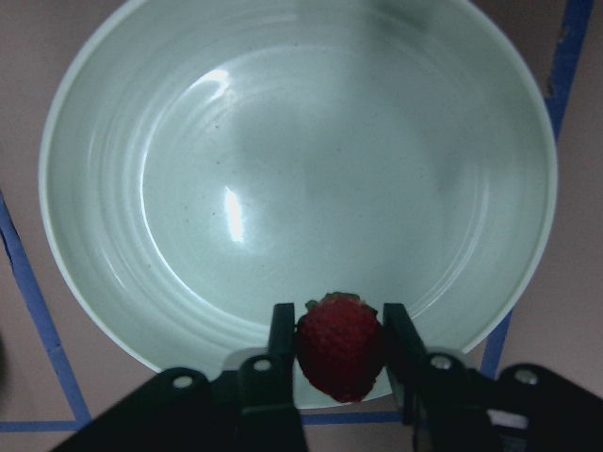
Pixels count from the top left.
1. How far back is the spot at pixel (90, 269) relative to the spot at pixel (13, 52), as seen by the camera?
About 2.5 centimeters.
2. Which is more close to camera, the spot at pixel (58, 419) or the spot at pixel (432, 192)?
The spot at pixel (432, 192).
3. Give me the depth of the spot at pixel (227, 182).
About 18.1 centimeters.
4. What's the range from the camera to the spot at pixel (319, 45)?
About 15.5 centimeters.
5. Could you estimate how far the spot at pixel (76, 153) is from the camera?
About 16.4 centimeters.
